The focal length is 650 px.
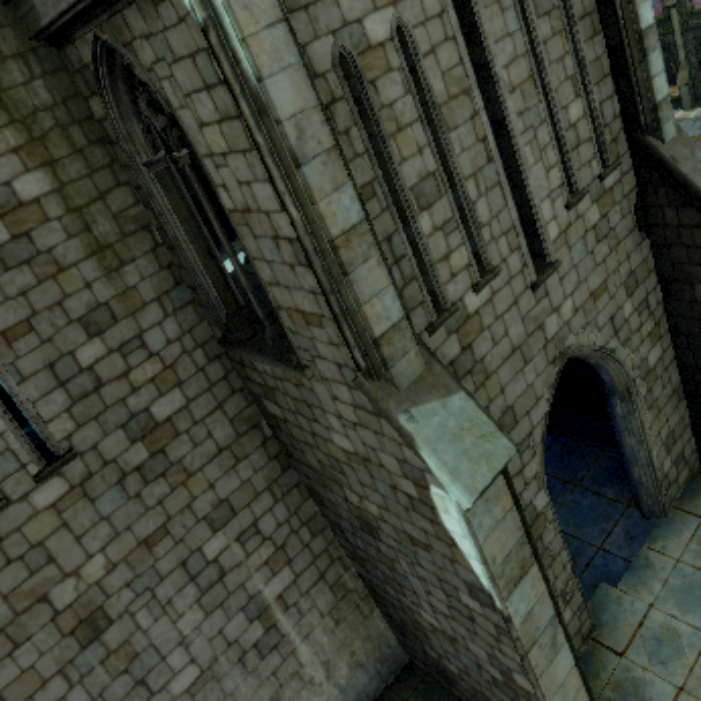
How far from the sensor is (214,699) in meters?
10.8

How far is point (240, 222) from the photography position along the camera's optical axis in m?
7.22

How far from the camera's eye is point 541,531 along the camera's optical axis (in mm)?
10550

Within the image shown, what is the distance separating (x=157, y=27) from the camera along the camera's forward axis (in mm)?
6001

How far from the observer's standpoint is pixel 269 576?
36.8 feet

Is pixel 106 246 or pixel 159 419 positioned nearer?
pixel 106 246

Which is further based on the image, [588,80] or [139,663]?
[139,663]

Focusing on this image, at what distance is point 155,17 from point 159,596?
26.2ft

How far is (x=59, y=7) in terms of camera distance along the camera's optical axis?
6588mm

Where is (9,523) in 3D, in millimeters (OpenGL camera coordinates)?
(-4392, -2140, -8920)

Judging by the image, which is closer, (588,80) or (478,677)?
(588,80)

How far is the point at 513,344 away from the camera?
9.37 metres

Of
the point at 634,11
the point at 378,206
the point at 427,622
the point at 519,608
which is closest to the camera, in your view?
the point at 378,206

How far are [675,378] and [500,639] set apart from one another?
6580mm

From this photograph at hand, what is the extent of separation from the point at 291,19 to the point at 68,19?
2.60 meters

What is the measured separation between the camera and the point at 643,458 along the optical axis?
12.6 meters

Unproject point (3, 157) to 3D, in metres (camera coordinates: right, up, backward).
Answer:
(-4.31, 2.44, -7.96)

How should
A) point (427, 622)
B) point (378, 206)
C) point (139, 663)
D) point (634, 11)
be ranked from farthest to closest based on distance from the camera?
point (427, 622), point (139, 663), point (634, 11), point (378, 206)

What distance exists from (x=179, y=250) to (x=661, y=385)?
9132mm

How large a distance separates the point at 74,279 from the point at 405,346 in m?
4.65

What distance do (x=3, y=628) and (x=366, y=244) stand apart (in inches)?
272

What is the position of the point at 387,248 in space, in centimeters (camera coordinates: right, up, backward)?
(44, 125, -759)

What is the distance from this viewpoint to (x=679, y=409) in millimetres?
12979
